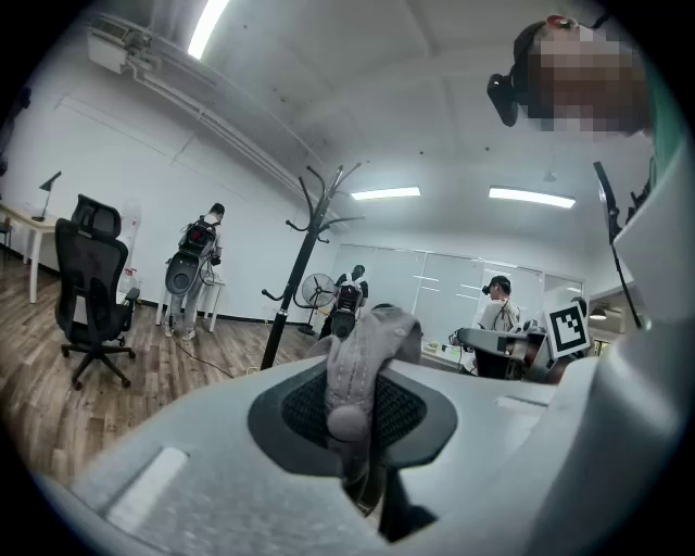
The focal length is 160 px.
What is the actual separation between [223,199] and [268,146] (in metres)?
1.295

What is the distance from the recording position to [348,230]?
14.431ft

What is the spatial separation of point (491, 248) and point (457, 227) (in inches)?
32.63

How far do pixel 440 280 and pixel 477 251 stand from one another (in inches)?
38.28

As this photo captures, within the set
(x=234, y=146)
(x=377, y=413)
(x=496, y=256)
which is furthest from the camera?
(x=496, y=256)

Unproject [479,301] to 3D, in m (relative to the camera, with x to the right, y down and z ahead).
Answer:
(2.355, 0.474, 2.458)

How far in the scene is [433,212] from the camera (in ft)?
11.228

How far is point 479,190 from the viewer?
251.3cm

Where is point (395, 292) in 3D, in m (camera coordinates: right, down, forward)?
(0.989, 0.366, 3.296)

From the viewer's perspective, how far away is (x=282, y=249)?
3391 millimetres

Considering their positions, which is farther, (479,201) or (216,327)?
(479,201)

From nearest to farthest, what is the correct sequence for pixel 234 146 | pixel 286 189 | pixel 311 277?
pixel 234 146 → pixel 286 189 → pixel 311 277

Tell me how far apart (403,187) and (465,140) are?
52.52 inches

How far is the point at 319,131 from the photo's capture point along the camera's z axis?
2590 mm

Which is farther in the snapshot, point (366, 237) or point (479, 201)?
point (366, 237)

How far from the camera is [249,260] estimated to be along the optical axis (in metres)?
2.833

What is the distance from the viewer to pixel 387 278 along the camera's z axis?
3489 millimetres

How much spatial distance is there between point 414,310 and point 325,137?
387.3 centimetres

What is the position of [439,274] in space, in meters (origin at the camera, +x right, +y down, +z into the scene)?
(1.798, -0.016, 2.984)

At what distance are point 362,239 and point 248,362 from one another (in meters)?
3.585

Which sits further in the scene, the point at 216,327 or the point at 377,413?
the point at 216,327

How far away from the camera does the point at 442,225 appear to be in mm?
3267

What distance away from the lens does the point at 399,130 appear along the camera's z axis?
2.142 meters
